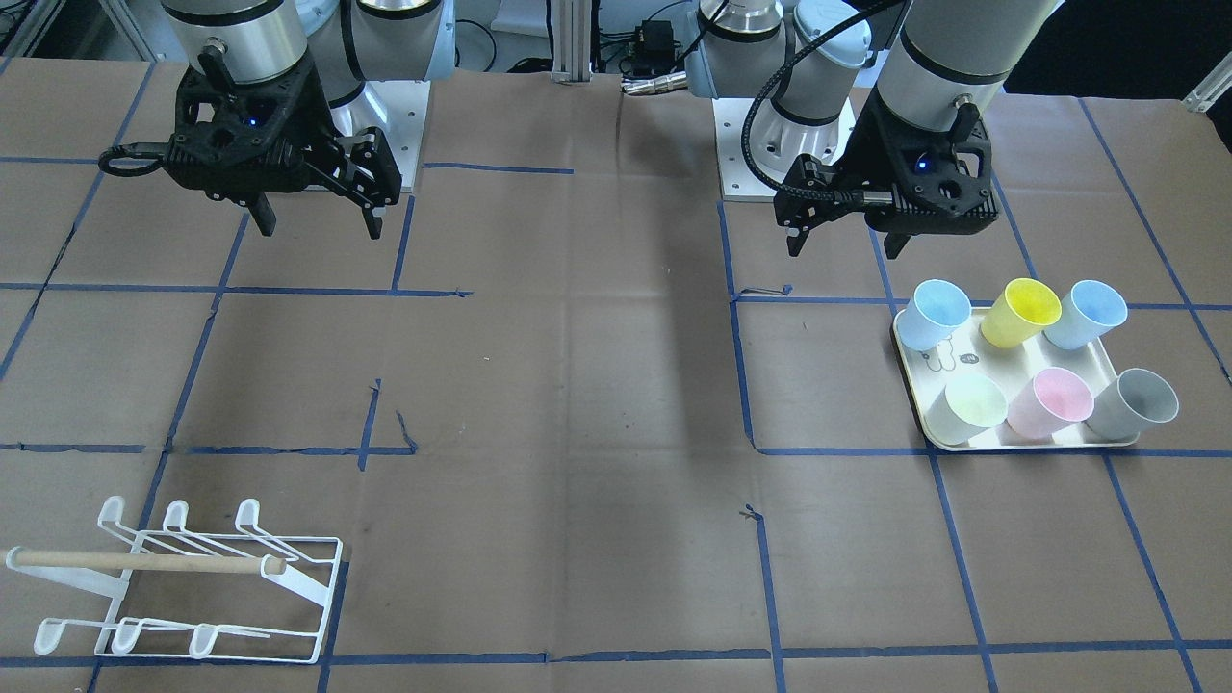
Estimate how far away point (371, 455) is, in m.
0.837
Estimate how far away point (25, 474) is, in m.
0.803
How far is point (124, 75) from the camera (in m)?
1.157
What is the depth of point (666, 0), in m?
2.397
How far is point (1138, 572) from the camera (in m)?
0.812
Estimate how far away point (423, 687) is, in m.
0.716
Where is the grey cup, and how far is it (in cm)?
(1140, 399), 87.9 cm
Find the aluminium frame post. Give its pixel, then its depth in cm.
(572, 18), 108.7 cm
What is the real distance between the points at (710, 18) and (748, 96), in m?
0.133
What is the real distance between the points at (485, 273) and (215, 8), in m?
0.601
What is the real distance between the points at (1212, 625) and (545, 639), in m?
0.777
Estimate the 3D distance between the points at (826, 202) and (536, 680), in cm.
56.8
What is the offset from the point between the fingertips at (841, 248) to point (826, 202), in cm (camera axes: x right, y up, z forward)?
-3.4, 2.9, -6.3
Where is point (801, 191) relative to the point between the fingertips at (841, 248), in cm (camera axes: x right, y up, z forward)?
-6.0, 3.3, -8.4
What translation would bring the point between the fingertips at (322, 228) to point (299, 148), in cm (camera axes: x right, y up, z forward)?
3.3, 3.7, -11.3
